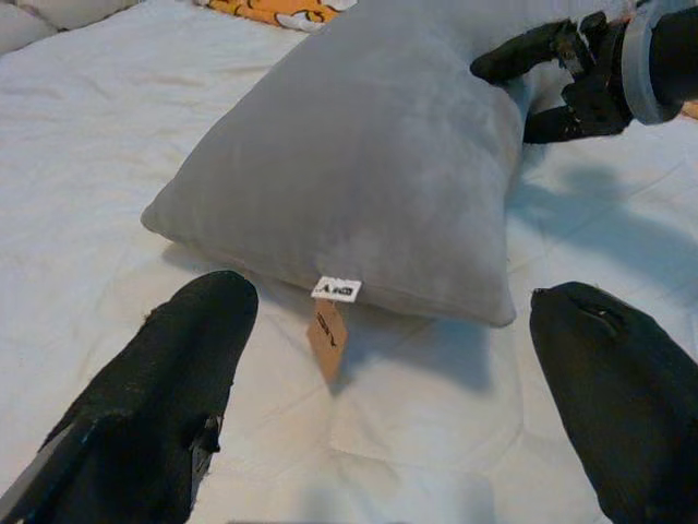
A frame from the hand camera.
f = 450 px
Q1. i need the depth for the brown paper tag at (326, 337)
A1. Approximately 29 cm.

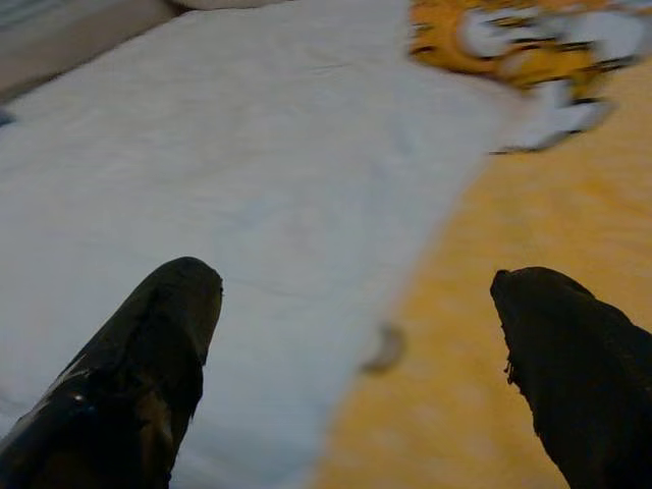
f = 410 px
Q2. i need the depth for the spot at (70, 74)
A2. Approximately 90 cm.

